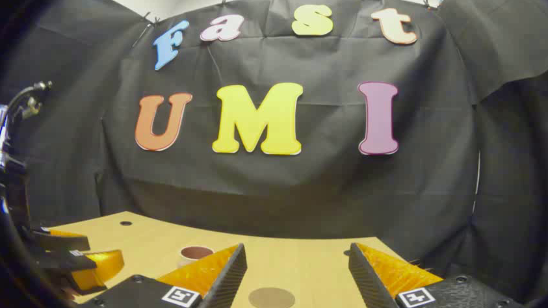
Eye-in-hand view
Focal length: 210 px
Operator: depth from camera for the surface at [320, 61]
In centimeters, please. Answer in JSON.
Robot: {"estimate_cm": 78.1}
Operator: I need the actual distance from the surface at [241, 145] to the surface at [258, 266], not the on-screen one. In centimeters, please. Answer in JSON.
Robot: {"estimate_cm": 49.3}
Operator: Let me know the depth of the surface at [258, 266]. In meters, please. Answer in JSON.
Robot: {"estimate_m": 0.499}
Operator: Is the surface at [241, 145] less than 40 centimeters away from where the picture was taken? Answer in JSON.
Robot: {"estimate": false}
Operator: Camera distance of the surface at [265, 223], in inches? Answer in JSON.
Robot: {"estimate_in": 29.3}
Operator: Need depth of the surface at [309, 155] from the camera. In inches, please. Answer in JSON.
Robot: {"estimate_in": 28.6}
